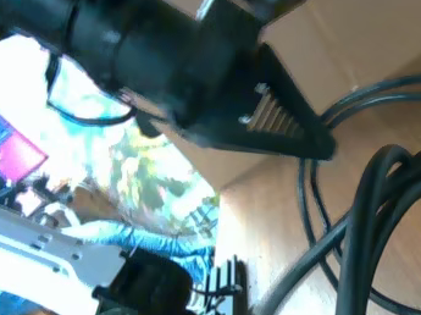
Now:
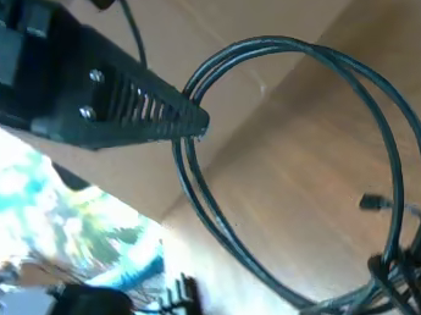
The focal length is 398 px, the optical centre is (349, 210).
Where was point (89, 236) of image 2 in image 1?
[141, 178]
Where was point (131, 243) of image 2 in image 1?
[176, 195]
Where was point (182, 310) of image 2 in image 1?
[230, 298]
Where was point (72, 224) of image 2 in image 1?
[130, 163]
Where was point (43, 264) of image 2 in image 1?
[94, 193]
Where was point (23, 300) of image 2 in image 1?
[97, 256]
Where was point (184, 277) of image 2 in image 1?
[236, 261]
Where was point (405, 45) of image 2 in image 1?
out of view
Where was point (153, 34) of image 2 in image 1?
hidden
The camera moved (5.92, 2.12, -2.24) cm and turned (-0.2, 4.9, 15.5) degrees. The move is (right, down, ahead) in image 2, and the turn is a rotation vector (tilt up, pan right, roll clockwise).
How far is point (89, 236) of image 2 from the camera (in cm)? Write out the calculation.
In image 1: (141, 178)
Lens distortion: small
Without the rotation = (141, 178) rotated by (0.2, -4.9, -15.5) degrees = (95, 239)
Disparity in x = 95 − 89 = 6 px, too small to triangulate
Depth ≈ 232.2 cm
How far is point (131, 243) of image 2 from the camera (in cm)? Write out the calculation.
In image 1: (176, 195)
Lens distortion: small
Without the rotation = (176, 195) rotated by (0.2, -4.9, -15.5) degrees = (137, 246)
Disparity in x = 137 − 131 = 6 px, too small to triangulate
Depth ≈ 243.5 cm
